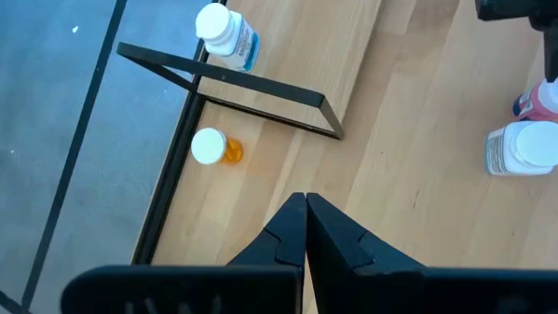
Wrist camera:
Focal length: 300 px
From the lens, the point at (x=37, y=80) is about 1.70 metres away.
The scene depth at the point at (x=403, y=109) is 0.37 metres.
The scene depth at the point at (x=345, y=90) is 0.35 metres.
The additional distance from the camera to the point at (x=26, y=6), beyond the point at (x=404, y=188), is 1.43 metres.
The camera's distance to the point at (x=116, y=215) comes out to 1.42 metres.
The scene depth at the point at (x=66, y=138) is 1.58 metres.
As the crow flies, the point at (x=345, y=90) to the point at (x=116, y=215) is 1.41 metres.
